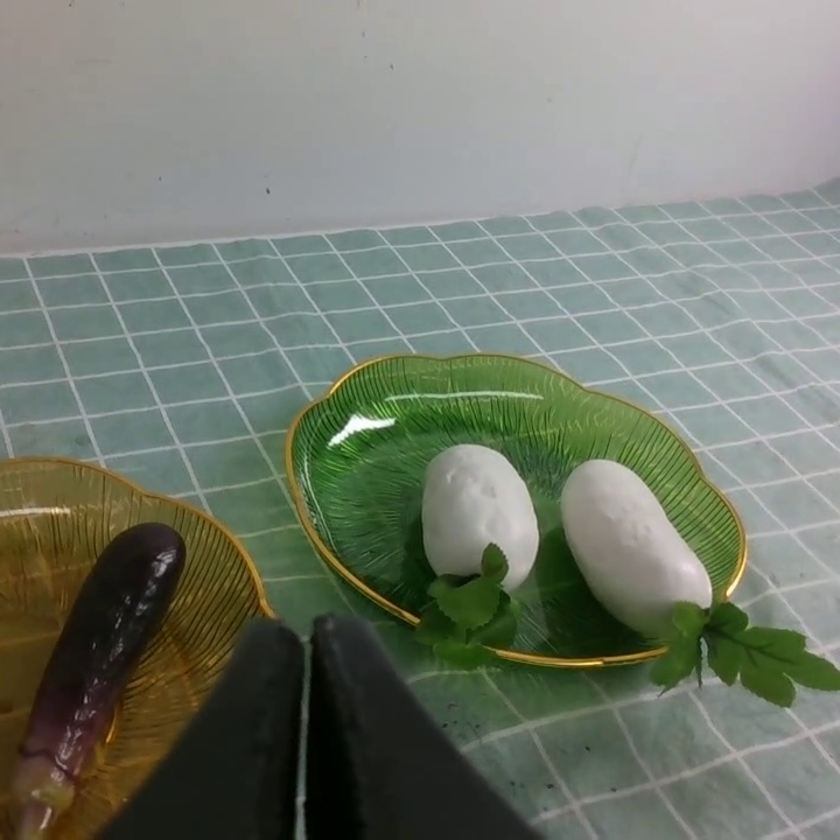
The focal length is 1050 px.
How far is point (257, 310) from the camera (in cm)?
75.4
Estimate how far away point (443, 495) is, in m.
0.537
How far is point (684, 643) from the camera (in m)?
0.501
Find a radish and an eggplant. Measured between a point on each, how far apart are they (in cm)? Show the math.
Radish: at (477, 511), depth ≈ 51.8 cm
Eggplant: at (103, 646), depth ≈ 46.3 cm
Offset across the image ≈ 18.3 cm
Depth offset = 51.8 − 46.3 = 5.5 cm
Straight-line distance = √(offset across the image² + depth offset²) = √(18.3² + 5.5²) = 19.1 cm
